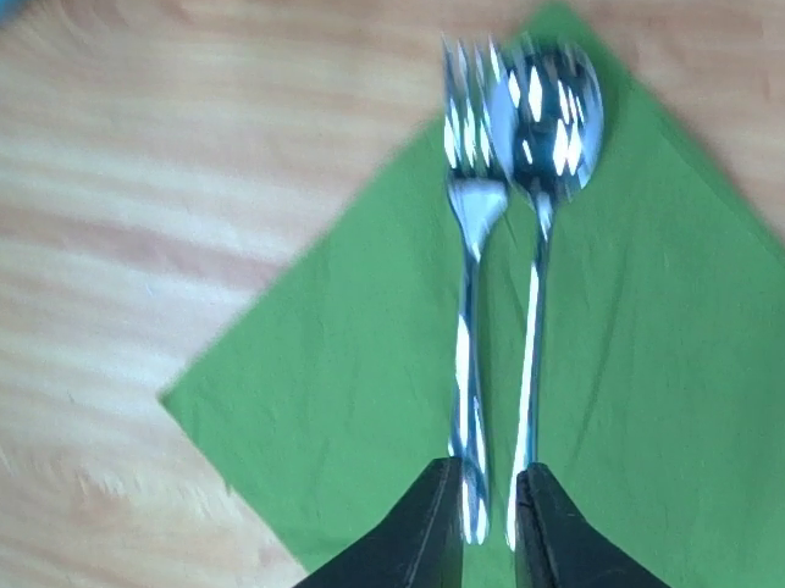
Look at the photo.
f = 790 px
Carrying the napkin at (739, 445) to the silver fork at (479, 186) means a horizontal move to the left in the frame.
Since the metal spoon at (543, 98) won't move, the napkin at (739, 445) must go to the left in the image to meet it.
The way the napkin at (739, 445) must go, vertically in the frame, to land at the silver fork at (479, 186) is up.
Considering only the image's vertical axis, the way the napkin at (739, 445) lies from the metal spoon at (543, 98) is down.
